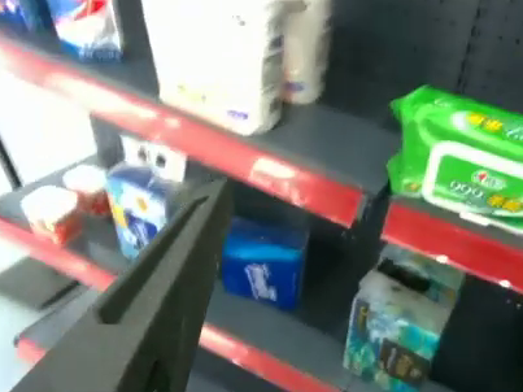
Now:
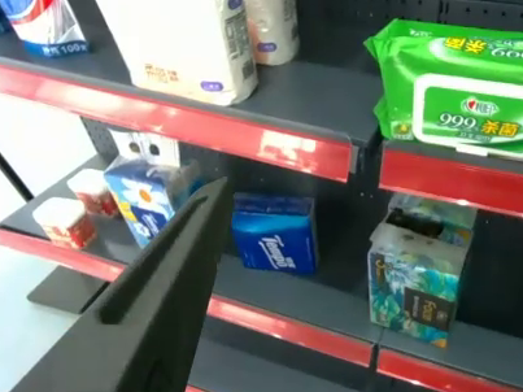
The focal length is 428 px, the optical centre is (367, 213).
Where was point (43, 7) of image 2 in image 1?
[89, 13]
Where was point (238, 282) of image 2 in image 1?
[216, 304]
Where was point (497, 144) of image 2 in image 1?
[499, 217]
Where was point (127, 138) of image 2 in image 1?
[137, 145]
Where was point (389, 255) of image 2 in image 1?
[375, 303]
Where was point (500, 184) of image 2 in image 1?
[495, 255]
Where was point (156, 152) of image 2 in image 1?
[162, 164]
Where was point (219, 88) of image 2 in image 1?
[244, 118]
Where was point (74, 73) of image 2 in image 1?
[103, 76]
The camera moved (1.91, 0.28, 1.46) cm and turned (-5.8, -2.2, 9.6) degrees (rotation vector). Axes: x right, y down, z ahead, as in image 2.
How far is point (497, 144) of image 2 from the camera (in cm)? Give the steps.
Match in image 1: (499, 217)
Lens distortion: small
With the camera's turn undone = (499, 217) rotated by (5.8, 2.2, -9.6) degrees = (513, 150)
Disparity in x = 513 - 497 = 16 px
Pixels from centre = 513 - 367 = 146 px
Depth = (focal length · move right - pixels from centre · move ahead) / disparity = (428 · 1.91 - 146 · 1.46) / 16 = (817.48 - 213.16) / 16 = 604.32 / 16 = 37.8 cm
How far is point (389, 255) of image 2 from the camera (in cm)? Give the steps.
Match in image 1: (375, 303)
Lens distortion: small
With the camera's turn undone = (375, 303) rotated by (5.8, 2.2, -9.6) degrees = (402, 255)
Disparity in x = 402 - 389 = 13 px
Pixels from centre = 402 - 367 = 35 px
Depth = (focal length · move right - pixels from centre · move ahead) / disparity = (428 · 1.91 - 35 · 1.46) / 13 = (817.48 - 51.1) / 13 = 766.38 / 13 = 59.0 cm
